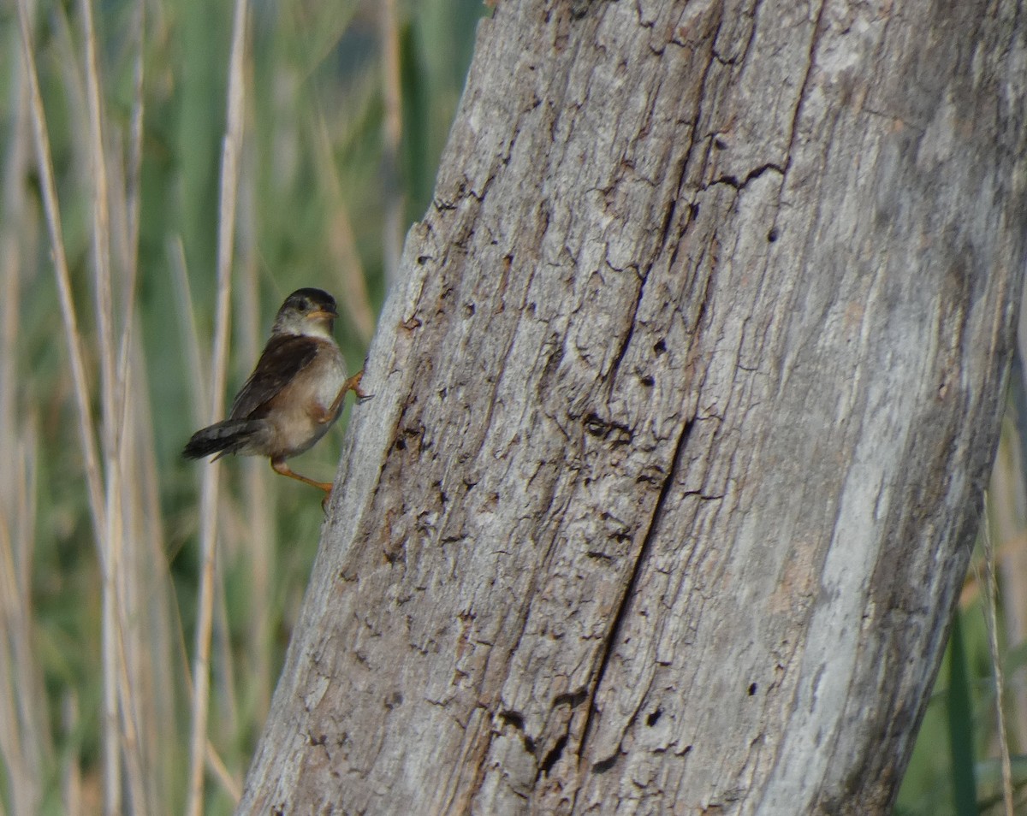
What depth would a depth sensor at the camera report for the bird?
32.3 inches

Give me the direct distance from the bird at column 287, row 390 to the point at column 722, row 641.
14.3 inches

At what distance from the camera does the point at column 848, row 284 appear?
19.8 inches

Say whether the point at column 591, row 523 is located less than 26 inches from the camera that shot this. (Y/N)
Y

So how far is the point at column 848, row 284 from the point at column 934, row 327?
1.1 inches

